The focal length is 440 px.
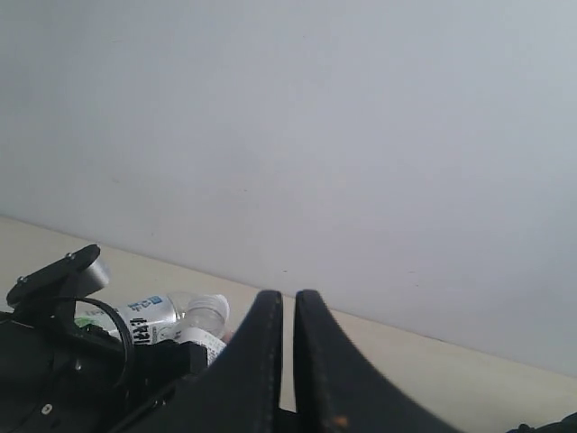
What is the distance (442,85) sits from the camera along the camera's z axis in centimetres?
61.8

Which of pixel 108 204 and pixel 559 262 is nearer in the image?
pixel 559 262

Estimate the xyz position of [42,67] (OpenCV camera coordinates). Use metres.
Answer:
(-0.410, -0.221, 0.754)

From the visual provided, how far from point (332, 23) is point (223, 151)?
25.5 centimetres

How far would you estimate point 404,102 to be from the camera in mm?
636

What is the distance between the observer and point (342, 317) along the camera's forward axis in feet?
2.40

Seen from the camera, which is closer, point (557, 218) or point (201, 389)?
point (201, 389)

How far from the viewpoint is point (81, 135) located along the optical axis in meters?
0.77

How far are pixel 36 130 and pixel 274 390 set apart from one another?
84.2 cm

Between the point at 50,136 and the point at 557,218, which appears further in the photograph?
the point at 50,136

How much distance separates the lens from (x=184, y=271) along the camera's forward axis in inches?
30.76

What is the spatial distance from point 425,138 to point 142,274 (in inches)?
19.55

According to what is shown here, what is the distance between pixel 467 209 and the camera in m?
0.66

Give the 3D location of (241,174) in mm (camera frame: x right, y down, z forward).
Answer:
(-75, -39, 724)

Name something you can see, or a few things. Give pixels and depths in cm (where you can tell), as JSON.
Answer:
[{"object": "blue-labelled bottle", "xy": [158, 311]}, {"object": "pale wall", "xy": [315, 134], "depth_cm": 67.8}]

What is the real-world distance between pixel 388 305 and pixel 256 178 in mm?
298

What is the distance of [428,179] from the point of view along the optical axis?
0.66 m

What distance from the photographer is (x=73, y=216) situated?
822 millimetres
